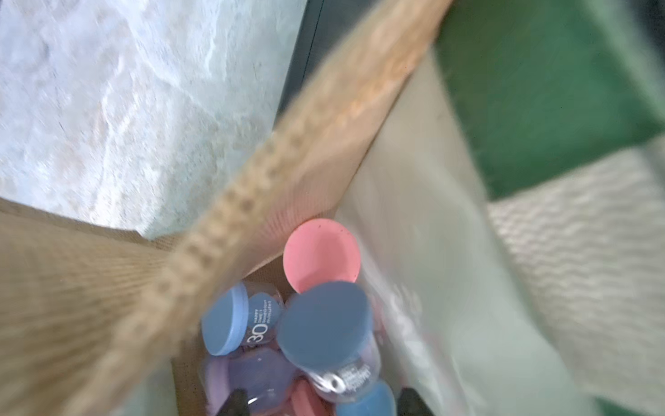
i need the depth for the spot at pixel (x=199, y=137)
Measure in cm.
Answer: 27.3 centimetres
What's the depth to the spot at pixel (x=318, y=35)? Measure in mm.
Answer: 233 millimetres
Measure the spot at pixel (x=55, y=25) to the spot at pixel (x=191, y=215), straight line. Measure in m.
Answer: 0.213 metres
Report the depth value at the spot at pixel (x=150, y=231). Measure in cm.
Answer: 25.6 centimetres
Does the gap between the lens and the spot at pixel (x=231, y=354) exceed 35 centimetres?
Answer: no
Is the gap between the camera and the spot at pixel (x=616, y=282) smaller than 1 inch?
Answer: no
